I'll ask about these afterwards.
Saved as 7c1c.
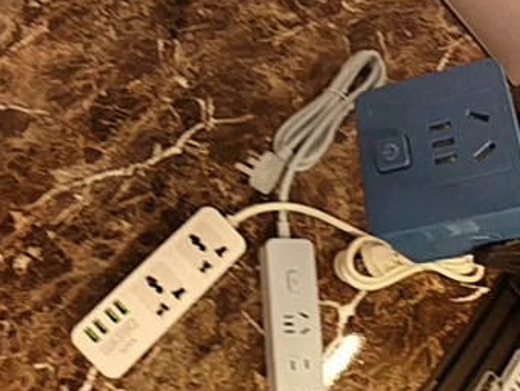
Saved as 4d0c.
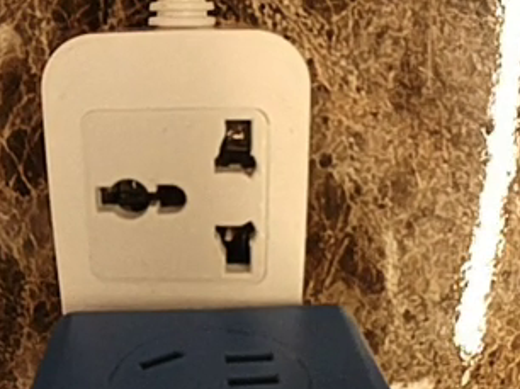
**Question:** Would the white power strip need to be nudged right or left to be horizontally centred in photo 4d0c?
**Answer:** right

